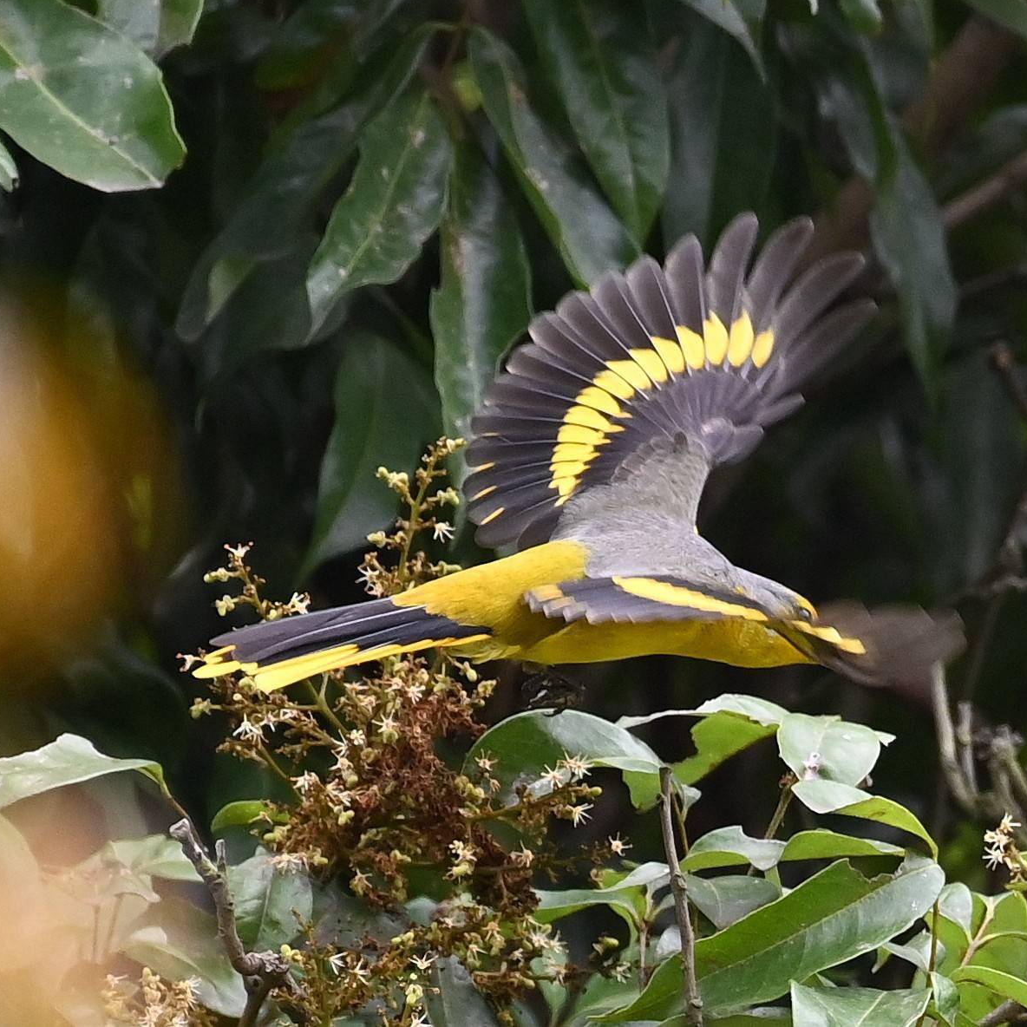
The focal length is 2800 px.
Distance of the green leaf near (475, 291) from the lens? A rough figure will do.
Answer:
Roughly 35 in.
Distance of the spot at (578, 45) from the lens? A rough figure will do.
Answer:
Roughly 36 in.
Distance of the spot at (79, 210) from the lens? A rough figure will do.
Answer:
Roughly 38 in.
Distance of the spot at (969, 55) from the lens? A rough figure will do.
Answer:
Roughly 49 in.
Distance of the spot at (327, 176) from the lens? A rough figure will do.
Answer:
Roughly 35 in.
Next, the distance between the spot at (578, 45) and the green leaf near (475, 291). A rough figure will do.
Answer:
The distance is about 4 in.
